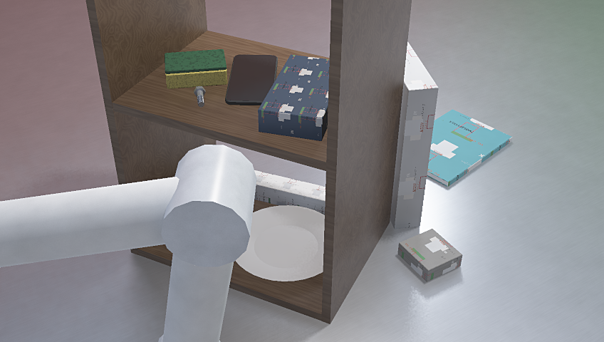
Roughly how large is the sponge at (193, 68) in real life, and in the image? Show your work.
True size: about 9.4 cm
Opposite edges: (165, 71), (226, 66)
Size in the image = sqrt((226 - 165)^2 + (71 - 66)^2) = 61 px
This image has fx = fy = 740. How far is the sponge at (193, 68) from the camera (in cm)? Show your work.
Depth = focal length * true size / size in the image = 740 * 9.4 / 61 = 114.0 cm
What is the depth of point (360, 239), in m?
1.221
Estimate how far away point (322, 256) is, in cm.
128.0
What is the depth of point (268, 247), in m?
1.305
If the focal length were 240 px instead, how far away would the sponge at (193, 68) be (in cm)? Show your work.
Depth = focal length * true size / size in the image = 240 * 9.4 / 61 = 37.0 cm
